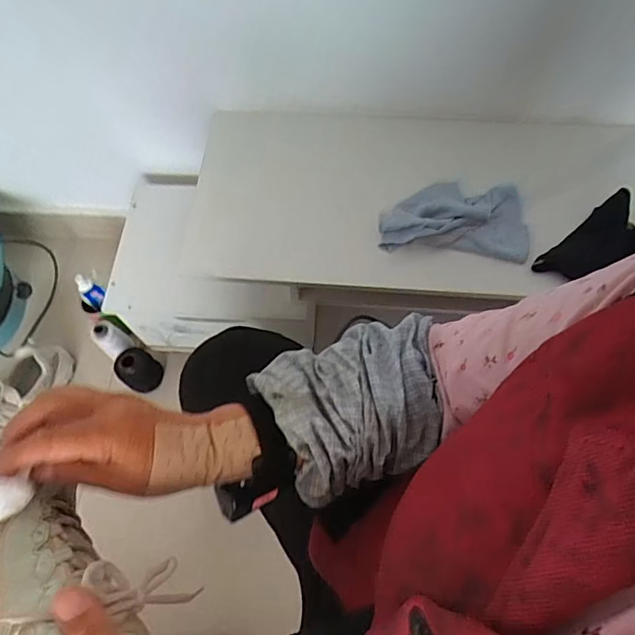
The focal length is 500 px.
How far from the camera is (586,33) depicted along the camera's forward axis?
2.302 ft

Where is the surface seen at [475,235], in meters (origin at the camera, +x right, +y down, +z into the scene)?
(0.212, -0.110, 0.668)

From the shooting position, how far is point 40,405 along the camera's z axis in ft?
1.080

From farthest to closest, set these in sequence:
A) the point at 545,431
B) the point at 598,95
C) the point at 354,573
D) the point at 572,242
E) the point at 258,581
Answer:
the point at 258,581, the point at 598,95, the point at 572,242, the point at 354,573, the point at 545,431

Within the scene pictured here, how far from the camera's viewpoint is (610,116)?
0.799 m

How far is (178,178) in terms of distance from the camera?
965 millimetres

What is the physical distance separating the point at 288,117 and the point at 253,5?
0.364 m

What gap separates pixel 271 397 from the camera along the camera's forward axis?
0.372 m

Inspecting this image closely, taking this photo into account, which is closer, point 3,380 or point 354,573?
point 354,573

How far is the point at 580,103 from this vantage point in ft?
2.534

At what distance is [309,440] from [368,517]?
0.388 feet

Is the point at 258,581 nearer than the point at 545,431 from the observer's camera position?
No

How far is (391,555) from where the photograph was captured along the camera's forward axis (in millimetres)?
291

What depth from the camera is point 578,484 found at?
0.693ft

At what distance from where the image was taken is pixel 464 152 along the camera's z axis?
2.705 ft

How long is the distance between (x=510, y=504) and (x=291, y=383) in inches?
7.03

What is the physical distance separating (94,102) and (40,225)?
42.6 centimetres

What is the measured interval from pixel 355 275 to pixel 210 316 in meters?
0.276

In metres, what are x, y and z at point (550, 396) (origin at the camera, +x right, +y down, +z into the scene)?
(0.112, 0.038, 0.239)

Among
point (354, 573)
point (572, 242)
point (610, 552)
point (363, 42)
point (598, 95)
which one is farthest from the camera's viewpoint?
point (598, 95)

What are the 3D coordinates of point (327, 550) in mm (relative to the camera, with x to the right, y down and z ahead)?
(8, 195, 416)

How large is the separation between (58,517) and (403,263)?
0.488 m

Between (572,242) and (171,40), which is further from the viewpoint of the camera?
(572,242)
